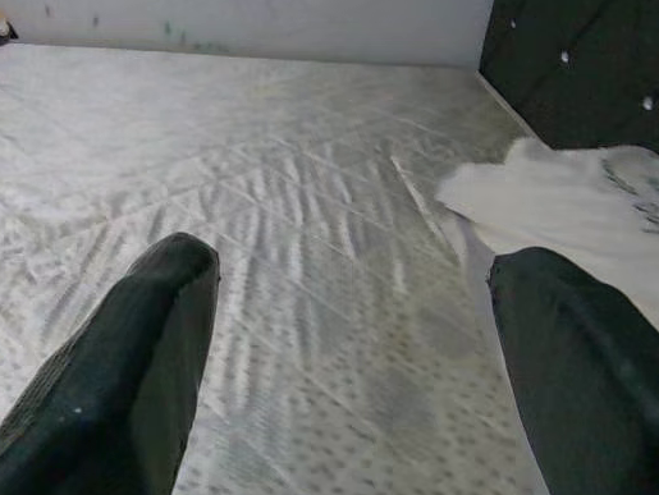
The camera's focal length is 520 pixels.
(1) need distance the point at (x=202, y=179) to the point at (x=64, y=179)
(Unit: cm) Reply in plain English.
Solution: The Euclidean distance from the point at (x=202, y=179) to the point at (x=64, y=179) measures 22.4 cm.
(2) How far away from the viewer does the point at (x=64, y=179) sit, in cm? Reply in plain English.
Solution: Along the camera's viewing axis, the point at (x=64, y=179) is 84.4 cm out.
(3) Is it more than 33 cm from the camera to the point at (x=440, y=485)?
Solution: Yes.
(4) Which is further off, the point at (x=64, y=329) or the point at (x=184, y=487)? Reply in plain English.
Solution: Comparing the point at (x=184, y=487) and the point at (x=64, y=329), the more distant object is the point at (x=64, y=329).
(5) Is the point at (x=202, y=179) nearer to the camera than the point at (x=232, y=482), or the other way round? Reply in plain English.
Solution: The point at (x=232, y=482) and the point at (x=202, y=179) differ in depth, and the closer of them is the point at (x=232, y=482).
